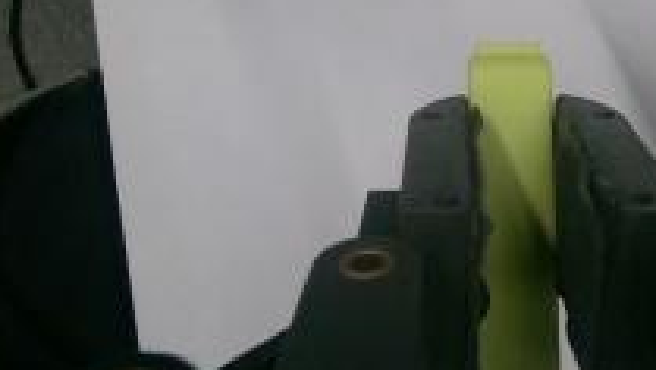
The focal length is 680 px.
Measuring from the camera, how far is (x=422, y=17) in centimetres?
21.0

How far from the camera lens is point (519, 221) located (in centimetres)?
8.8

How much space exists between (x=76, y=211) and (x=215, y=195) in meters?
0.136

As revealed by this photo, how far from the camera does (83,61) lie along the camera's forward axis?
961 millimetres

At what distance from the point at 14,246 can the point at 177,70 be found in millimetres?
142

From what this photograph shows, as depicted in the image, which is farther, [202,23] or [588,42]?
[202,23]

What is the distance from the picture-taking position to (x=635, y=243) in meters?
0.069

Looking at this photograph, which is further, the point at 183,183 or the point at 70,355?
the point at 70,355

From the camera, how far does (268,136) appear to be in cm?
21.1

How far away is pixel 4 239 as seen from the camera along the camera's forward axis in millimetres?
323

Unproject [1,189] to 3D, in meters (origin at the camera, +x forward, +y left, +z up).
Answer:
(0.330, 0.140, 0.000)

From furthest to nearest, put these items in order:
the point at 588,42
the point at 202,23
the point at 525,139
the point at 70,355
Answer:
the point at 70,355 > the point at 202,23 > the point at 588,42 > the point at 525,139

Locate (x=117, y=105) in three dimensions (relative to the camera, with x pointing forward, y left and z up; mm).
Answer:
(227, 64, 26)

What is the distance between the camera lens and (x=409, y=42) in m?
0.209

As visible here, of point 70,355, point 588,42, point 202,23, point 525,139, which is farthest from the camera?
point 70,355

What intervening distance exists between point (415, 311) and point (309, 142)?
148 mm

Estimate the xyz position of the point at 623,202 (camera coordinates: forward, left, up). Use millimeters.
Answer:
(69, -31, -2)

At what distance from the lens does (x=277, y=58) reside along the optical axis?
21.8 cm

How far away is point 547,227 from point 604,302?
0.056 ft

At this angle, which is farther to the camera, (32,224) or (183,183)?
(32,224)

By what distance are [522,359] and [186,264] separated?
13.4 cm

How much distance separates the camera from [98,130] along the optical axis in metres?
0.331

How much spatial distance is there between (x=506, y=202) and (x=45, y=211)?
276 mm
